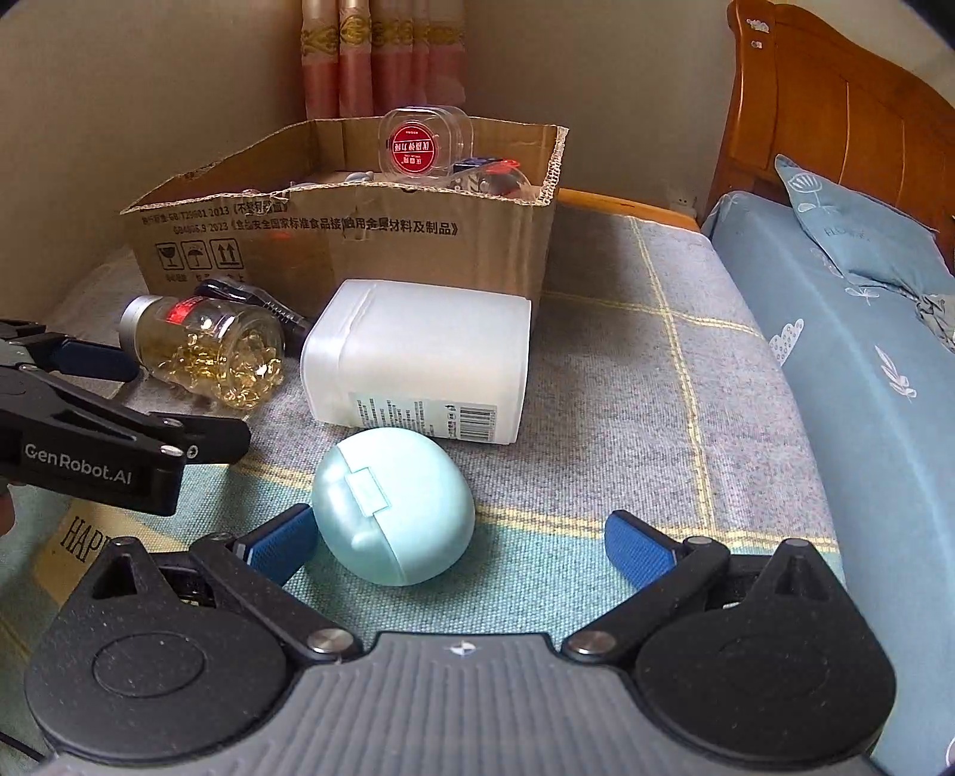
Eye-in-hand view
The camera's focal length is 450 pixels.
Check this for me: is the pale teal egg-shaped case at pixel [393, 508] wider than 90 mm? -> No
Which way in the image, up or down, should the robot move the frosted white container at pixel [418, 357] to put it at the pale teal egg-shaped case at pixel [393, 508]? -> down
